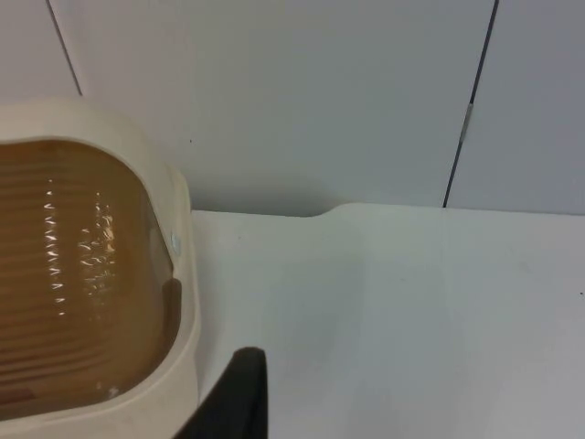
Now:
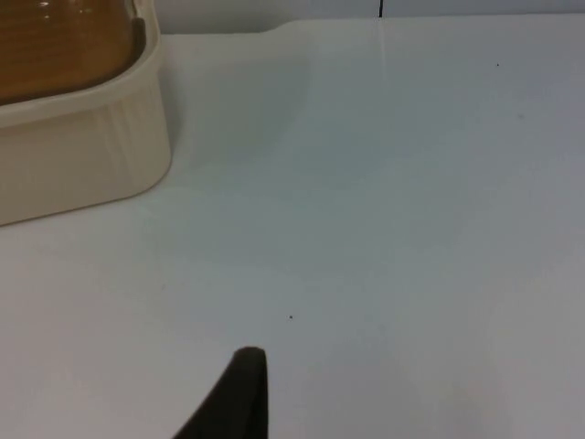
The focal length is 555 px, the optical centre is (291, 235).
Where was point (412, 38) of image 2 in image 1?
[483, 240]
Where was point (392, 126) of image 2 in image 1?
[460, 375]
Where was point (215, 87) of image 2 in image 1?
[257, 292]
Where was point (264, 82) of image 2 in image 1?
[312, 290]
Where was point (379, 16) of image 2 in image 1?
[443, 207]
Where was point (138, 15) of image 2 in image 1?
[174, 273]
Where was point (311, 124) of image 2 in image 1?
[364, 361]
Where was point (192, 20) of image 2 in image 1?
[238, 193]
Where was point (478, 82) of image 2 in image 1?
[562, 315]
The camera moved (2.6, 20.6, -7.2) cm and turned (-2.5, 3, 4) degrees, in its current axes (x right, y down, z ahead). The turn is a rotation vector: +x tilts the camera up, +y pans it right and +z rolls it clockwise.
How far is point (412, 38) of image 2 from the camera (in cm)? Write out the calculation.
Same point in image 1: (483, 240)
Lens distortion: small
Without the rotation = (483, 240) rotated by (2.5, -3, -4) degrees = (450, 204)
Disparity in y = 204 - 38 = 166 px
Pixels from centre = 204 - 235 = -31 px
Depth = (focal length * move down - pixels from centre * move ahead) / disparity = (555 * 20.6 - (-31) * (-7.2)) / 166 = (11433 - 223.2) / 166 = 11209.8 / 166 = 67.5 cm
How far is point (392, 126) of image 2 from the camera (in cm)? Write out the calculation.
Same point in image 1: (460, 375)
Lens distortion: small
Without the rotation = (460, 375) rotated by (2.5, -3, -4) degrees = (436, 337)
Disparity in y = 337 - 126 = 211 px
Pixels from centre = 337 - 235 = 102 px
Depth = (focal length * move down - pixels from centre * move ahead) / disparity = (555 * 20.6 - 102 * (-7.2)) / 211 = (11433 - (-734.4)) / 211 = 12167.4 / 211 = 57.7 cm
